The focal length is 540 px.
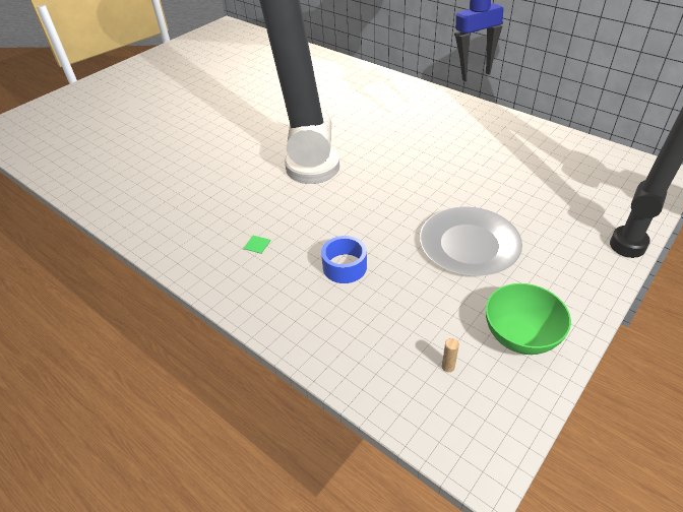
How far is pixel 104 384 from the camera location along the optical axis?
1695mm

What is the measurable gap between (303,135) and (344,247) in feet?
0.985

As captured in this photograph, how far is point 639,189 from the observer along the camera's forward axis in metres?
1.050

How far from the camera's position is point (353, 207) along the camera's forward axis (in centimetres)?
128.1

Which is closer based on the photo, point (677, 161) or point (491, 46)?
point (677, 161)

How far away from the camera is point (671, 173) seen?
3.217 ft

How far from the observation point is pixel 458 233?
3.924 ft

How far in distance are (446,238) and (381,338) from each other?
0.307 m

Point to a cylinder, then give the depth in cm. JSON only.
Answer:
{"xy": [450, 355], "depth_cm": 91.1}

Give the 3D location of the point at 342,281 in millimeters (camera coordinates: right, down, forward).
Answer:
(1, 53, 1108)

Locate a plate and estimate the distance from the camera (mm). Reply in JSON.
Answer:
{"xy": [471, 241], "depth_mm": 1176}

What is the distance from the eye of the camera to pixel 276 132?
1.529 metres

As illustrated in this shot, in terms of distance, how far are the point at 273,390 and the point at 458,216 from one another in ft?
2.656

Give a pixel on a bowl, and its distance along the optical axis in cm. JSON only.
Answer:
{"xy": [528, 318], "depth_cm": 101.7}

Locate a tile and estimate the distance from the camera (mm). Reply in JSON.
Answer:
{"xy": [257, 244], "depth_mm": 1203}

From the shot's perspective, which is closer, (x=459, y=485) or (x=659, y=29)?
(x=459, y=485)

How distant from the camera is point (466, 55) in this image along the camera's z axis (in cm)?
116.2

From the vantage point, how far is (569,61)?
4.523ft

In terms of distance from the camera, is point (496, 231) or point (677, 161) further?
point (496, 231)

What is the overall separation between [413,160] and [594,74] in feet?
1.651

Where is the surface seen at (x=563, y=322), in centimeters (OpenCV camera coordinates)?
(40.0, 12.0, 96.2)
